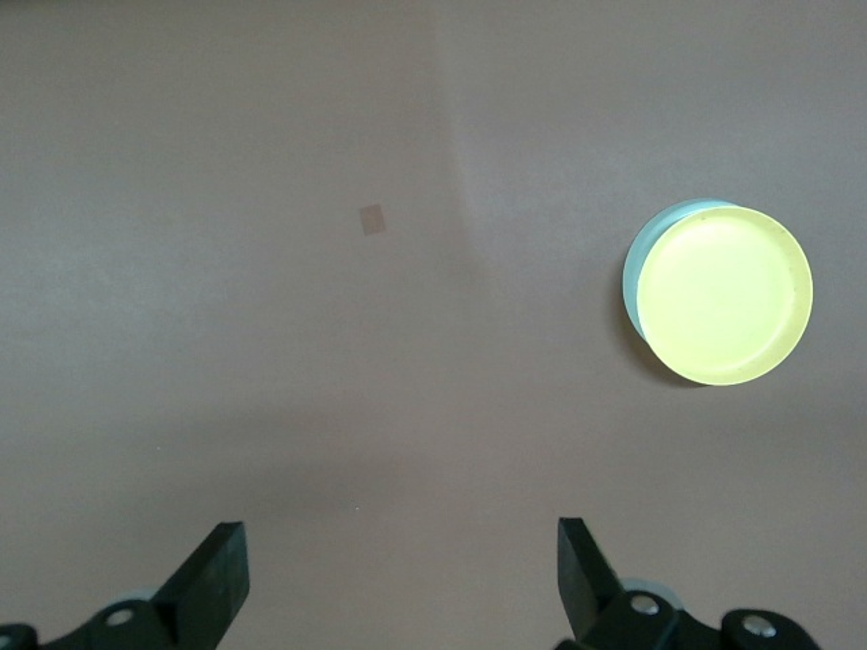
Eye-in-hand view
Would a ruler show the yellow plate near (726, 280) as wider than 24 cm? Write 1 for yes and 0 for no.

0

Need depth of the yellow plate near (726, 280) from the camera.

approximately 0.558 m

